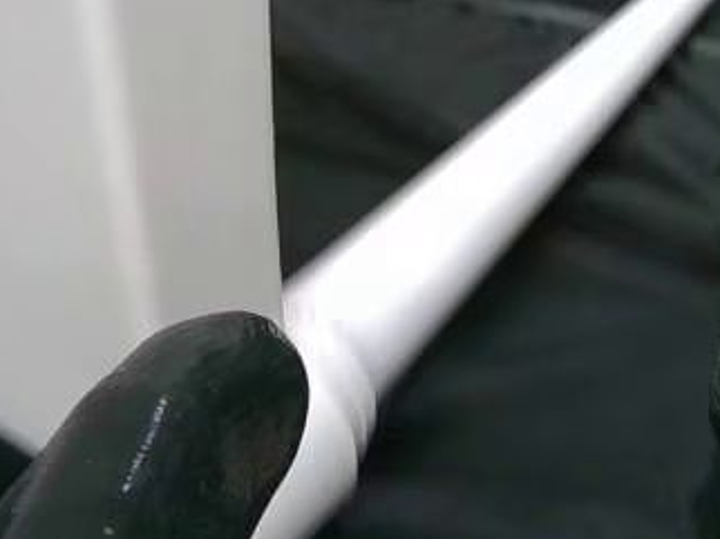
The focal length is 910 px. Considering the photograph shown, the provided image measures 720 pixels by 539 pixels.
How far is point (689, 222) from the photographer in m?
0.313

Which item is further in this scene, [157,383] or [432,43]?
[432,43]

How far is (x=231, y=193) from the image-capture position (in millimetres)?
160

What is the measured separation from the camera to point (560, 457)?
0.747 feet

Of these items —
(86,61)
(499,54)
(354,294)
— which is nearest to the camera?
(86,61)

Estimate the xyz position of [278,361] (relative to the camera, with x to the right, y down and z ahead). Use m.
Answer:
(-0.008, 0.010, 0.097)

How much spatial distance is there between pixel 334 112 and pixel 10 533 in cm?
31.1

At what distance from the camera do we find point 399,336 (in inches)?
8.72

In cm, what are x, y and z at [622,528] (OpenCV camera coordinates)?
(6.2, 6.2, 21.1)

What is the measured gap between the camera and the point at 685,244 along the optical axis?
0.301 metres

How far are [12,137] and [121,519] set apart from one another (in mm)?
102

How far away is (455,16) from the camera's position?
0.446 meters

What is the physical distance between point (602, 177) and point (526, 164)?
0.220 feet

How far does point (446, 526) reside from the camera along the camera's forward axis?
21.1 cm

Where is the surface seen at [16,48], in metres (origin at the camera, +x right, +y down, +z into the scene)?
(-0.050, -0.032, 0.137)

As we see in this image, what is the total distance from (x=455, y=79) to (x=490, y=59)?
0.029m

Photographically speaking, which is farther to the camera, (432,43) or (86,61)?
(432,43)

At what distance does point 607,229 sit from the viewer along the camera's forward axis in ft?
1.009

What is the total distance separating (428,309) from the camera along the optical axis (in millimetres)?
233

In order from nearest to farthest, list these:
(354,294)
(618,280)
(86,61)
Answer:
1. (86,61)
2. (354,294)
3. (618,280)

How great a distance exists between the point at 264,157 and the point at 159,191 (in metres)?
0.025

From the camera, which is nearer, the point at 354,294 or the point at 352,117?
the point at 354,294

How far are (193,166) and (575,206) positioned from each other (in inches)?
7.78
